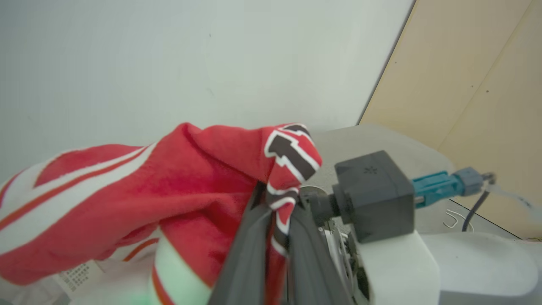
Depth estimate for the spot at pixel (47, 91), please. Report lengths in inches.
15.9 inches.
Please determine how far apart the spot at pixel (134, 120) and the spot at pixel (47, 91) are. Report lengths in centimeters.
18.1 centimeters.
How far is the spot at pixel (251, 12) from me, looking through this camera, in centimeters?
63.1 centimeters.
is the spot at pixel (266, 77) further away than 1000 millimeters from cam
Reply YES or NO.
NO.
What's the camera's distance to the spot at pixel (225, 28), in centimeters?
60.5 centimeters.
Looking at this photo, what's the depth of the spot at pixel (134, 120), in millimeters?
553 millimeters.
